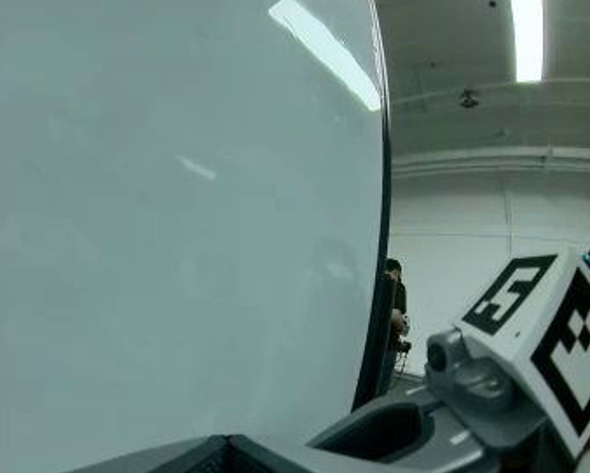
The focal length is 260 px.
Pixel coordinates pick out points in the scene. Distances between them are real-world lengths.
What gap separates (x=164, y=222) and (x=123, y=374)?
3.20 inches

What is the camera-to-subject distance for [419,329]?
254.0cm

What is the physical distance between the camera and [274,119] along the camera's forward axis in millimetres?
200

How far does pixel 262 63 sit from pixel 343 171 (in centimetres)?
12.4

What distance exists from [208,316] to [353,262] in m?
0.177

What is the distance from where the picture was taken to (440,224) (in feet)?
9.228

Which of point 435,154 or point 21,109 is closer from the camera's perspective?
point 21,109

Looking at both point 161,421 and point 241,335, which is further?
point 241,335

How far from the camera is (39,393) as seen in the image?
0.063 metres

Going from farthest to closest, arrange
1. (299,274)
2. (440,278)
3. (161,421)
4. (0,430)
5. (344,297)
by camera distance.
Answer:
(440,278)
(344,297)
(299,274)
(161,421)
(0,430)

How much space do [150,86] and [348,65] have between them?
0.884 ft

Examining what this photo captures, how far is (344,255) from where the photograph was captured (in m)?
0.265

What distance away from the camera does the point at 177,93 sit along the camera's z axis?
0.136 m

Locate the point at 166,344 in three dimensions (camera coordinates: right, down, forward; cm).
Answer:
(-6.5, 5.6, 11.8)

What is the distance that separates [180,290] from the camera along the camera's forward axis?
0.128m

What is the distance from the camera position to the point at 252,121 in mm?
181

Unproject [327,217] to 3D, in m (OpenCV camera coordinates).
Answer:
(0.029, -0.017, 0.245)

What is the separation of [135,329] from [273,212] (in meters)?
0.121

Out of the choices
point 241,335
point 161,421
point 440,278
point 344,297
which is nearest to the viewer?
point 161,421

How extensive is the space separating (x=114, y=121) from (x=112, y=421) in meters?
0.151

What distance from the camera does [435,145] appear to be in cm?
289.9

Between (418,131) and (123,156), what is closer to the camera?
(123,156)

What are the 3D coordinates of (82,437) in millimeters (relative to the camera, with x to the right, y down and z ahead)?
(-95, 93, 73)
